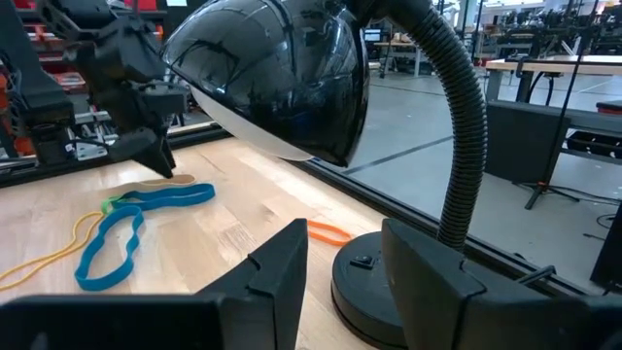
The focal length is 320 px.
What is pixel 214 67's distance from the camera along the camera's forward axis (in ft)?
0.52

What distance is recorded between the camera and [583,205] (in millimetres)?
2011

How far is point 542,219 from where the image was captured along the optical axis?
1895 millimetres

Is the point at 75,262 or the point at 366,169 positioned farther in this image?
the point at 366,169

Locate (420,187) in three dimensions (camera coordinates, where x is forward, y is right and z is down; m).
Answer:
(2.243, 0.770, 0.074)

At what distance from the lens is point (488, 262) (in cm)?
32.0

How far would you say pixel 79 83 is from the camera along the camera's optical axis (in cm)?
180.2

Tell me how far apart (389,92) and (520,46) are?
8.310 ft

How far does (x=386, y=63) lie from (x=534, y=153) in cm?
445.8

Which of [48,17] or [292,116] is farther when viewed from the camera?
[48,17]

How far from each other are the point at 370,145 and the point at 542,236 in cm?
165.8

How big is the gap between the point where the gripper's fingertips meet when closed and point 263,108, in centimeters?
8.2

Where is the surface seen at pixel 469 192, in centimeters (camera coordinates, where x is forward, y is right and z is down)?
(21.9, 11.0, 1.1)

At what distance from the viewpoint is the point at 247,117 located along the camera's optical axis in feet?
0.52

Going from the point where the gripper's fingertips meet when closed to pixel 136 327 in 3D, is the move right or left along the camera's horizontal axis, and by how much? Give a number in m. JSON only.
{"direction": "left", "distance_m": 0.031}

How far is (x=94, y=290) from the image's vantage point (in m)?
0.31

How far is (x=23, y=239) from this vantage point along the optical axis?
0.40 metres

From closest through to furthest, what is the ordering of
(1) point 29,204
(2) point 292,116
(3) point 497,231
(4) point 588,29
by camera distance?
(2) point 292,116 → (1) point 29,204 → (3) point 497,231 → (4) point 588,29

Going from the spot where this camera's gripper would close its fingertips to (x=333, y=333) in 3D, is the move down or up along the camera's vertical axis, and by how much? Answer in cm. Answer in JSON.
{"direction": "down", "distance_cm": 11.1}

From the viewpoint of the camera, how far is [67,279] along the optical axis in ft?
1.07

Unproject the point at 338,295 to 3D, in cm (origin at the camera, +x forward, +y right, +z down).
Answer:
(26.7, 2.2, 10.1)

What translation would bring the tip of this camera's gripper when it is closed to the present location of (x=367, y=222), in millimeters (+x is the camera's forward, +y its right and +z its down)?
(297, 61, 40)

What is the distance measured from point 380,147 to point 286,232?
9.907 feet

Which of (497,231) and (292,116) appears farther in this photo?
(497,231)

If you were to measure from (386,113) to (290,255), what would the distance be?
14.002 ft

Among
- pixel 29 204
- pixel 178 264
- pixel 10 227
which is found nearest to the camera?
pixel 178 264
